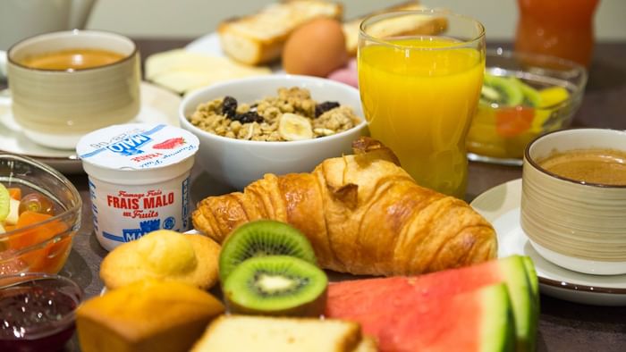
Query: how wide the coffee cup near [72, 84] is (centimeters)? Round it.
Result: about 9cm
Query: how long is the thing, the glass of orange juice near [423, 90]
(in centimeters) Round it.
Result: about 11cm
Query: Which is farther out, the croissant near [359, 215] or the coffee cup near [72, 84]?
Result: the coffee cup
